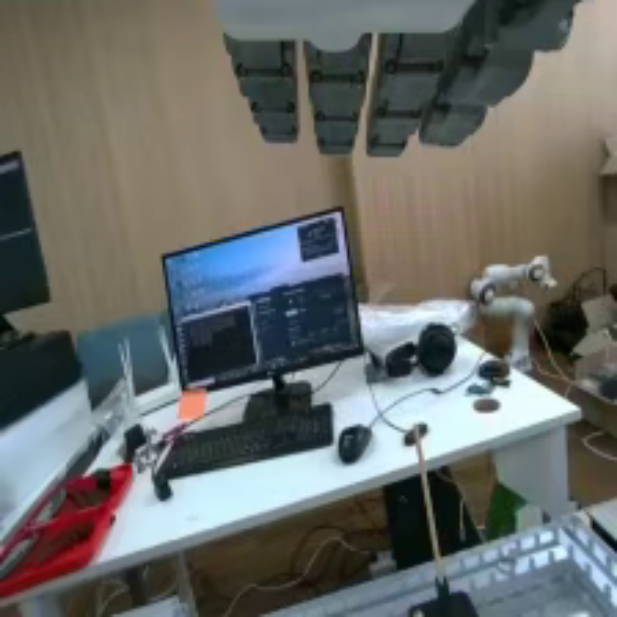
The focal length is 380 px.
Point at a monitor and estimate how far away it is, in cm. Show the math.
Pixel: (274, 301)
Edge pixels: (171, 319), (352, 283)
Size in pixels = √((352 − 171)² + (319 − 283)²) = 185 px
Physical size ≈ 53.3 cm
Distance from the camera = focal length × physical size ÷ size in pixels = 380 × 53.3 ÷ 185 = 109.5 cm
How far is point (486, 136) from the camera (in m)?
2.72
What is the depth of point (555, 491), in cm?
79.0
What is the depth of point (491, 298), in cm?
251.8
